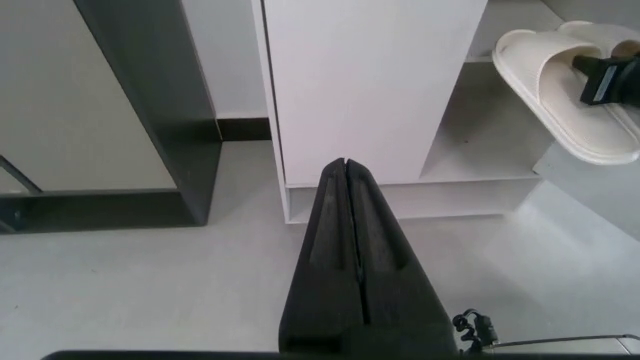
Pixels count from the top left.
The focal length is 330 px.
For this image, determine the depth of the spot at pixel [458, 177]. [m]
0.564 m
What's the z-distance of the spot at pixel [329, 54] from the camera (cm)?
36.6 cm
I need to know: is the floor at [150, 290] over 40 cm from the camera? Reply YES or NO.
YES
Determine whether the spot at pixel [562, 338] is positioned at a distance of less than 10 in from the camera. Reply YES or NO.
NO
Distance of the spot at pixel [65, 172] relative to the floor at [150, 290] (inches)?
9.3 in
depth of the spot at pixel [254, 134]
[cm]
77.7 cm
